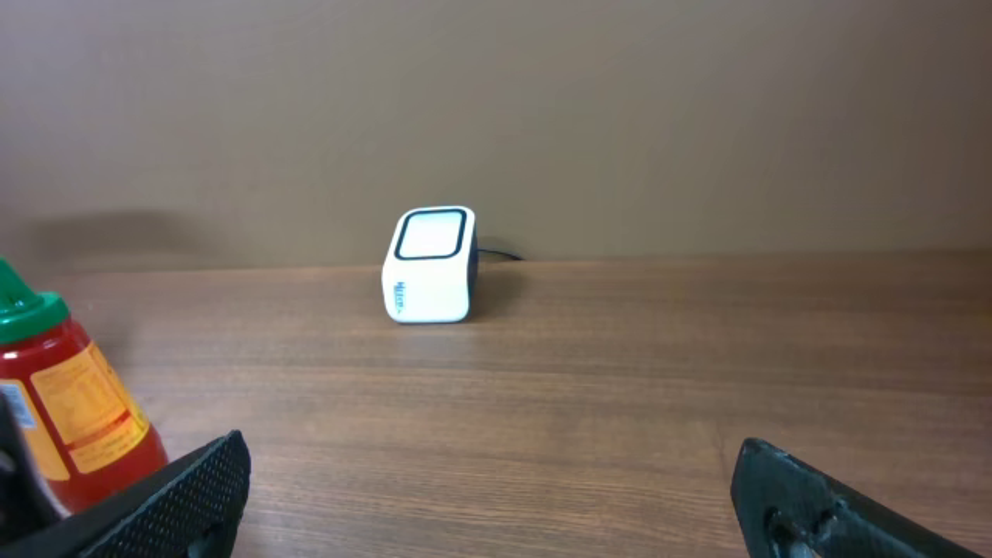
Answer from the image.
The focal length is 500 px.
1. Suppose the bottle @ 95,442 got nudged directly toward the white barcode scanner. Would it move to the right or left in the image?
right
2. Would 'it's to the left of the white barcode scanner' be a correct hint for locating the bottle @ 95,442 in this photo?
yes
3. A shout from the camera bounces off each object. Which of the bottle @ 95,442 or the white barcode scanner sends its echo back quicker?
the bottle
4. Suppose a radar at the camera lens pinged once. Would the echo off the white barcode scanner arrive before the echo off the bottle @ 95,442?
no
